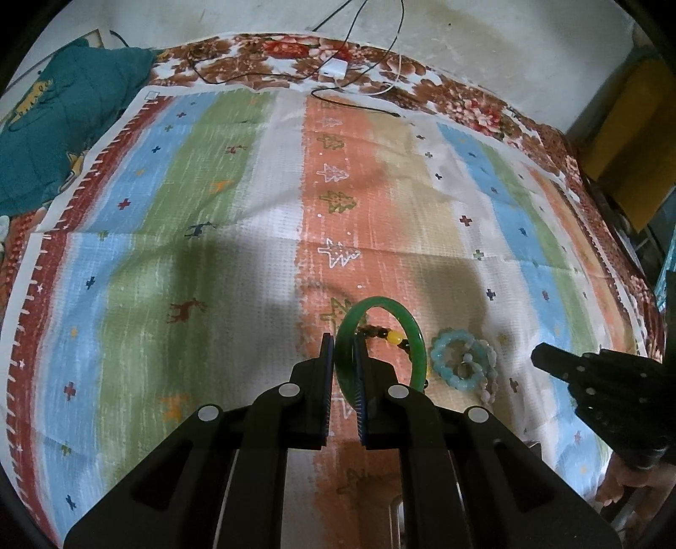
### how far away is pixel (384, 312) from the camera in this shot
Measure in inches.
9.6 in.

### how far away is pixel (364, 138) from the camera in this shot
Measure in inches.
15.5 in.

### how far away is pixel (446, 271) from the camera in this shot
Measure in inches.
11.4 in.

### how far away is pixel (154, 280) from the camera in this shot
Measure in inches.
7.7 in.

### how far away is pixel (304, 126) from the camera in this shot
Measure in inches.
14.5 in.

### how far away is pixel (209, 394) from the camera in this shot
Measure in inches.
6.5 in.

